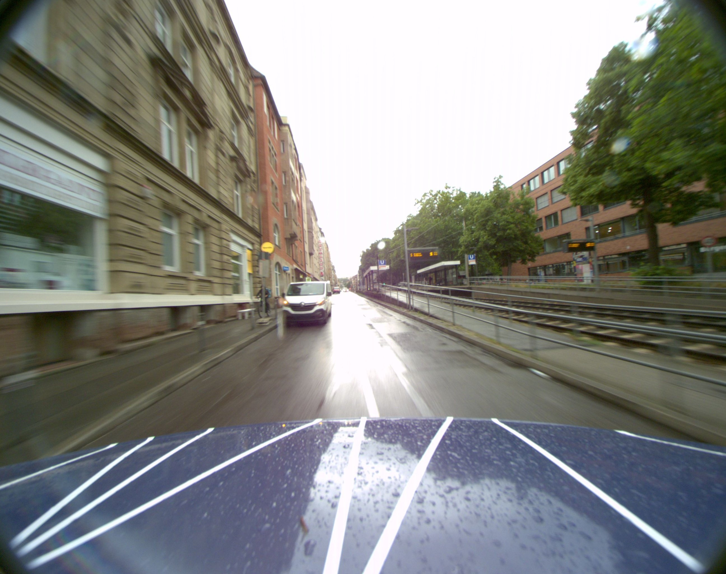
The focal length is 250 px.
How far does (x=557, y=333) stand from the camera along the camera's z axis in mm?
8069

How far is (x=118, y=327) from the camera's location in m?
5.83

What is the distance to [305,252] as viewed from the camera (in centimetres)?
3773

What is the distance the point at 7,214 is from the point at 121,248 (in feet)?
8.78

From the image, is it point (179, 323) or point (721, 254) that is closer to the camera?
point (179, 323)

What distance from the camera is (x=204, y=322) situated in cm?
1023

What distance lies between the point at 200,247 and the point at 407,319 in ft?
31.2

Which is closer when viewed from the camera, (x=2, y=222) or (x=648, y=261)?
(x=2, y=222)

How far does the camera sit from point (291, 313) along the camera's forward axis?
1039 centimetres

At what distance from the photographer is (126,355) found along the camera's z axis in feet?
19.5

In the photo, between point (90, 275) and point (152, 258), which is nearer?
point (90, 275)

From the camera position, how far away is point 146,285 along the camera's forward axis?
274 inches

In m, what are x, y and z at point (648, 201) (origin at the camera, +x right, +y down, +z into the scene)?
(18.02, -5.60, 16.16)

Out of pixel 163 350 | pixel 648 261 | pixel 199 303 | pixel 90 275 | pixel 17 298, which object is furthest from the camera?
pixel 648 261

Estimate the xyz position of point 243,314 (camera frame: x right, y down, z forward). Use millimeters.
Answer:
(-5987, 1214, 12600)

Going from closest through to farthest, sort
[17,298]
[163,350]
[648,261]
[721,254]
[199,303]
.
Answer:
[17,298] → [163,350] → [199,303] → [648,261] → [721,254]

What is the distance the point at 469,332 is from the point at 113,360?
923cm

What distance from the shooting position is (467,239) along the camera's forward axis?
103 ft

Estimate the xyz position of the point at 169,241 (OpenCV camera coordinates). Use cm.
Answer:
(-656, -163, 859)

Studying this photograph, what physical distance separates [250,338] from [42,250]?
473cm

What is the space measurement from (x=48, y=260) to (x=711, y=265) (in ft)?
133

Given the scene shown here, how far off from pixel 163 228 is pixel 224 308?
3.89 metres

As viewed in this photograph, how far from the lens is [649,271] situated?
16163 millimetres
